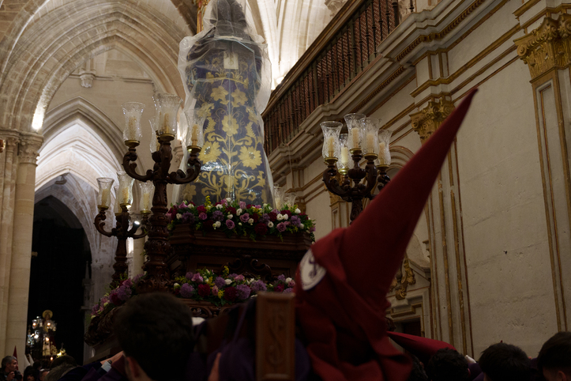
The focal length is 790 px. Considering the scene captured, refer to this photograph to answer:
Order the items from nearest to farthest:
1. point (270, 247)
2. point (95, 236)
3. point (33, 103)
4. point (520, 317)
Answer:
point (270, 247) → point (520, 317) → point (33, 103) → point (95, 236)

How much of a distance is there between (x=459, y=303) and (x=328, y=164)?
9.70 ft

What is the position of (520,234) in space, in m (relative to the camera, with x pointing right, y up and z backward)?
(2.06, -0.38, -7.00)

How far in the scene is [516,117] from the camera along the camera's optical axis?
7.25 metres

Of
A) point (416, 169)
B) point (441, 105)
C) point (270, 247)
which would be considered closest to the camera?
point (416, 169)

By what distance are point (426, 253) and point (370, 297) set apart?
7.82 m

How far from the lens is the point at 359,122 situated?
5376mm

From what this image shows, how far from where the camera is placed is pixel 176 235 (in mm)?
5059

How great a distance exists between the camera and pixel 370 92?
10118 mm

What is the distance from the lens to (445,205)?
8.33 metres

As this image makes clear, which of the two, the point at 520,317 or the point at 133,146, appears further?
the point at 520,317

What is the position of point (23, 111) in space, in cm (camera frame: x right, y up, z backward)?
(-737, 221, -2210)

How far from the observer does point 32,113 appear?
73.2 feet

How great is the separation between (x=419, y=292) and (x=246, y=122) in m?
4.18

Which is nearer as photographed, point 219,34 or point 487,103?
point 219,34

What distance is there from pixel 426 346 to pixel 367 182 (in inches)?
91.0

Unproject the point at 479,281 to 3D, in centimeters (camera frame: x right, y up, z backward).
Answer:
(185, -86, -763)

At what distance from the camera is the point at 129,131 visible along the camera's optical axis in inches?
214

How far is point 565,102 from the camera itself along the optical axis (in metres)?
6.52

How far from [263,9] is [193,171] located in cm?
1254

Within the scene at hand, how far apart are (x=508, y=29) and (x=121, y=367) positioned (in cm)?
595

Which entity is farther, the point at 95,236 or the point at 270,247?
the point at 95,236

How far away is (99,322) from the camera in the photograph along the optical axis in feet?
18.0
